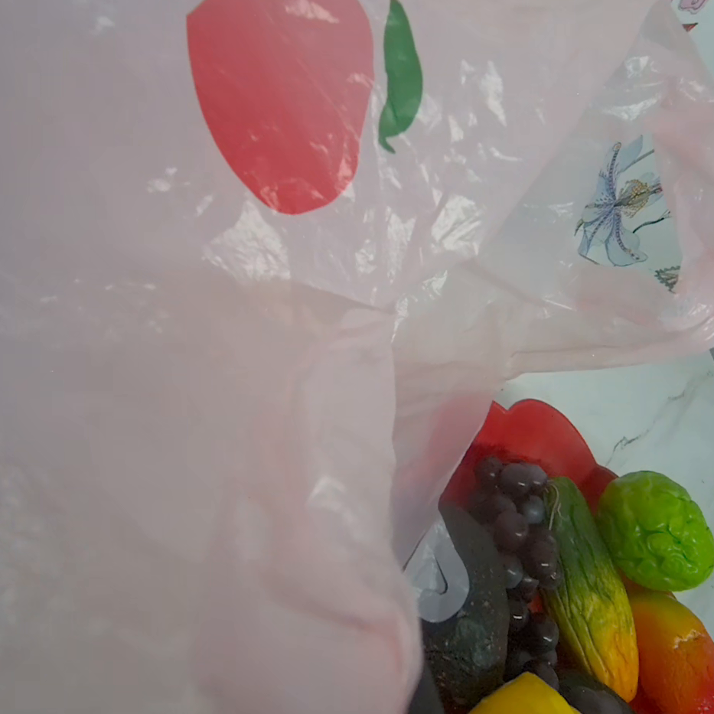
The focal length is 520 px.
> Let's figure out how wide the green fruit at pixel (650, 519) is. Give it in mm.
approximately 60 millimeters
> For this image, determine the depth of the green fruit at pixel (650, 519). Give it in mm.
approximately 315 millimeters
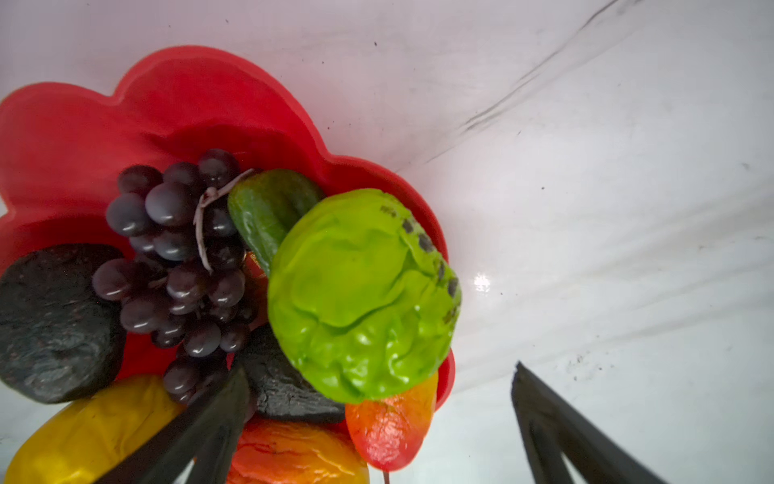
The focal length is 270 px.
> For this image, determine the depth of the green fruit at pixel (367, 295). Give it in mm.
approximately 77 millimeters
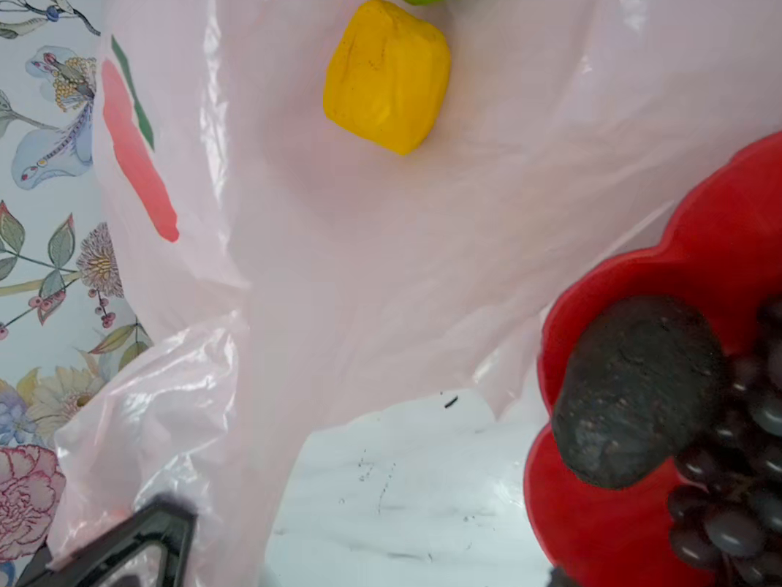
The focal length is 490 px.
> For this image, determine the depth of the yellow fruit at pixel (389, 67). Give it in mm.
approximately 278 millimeters
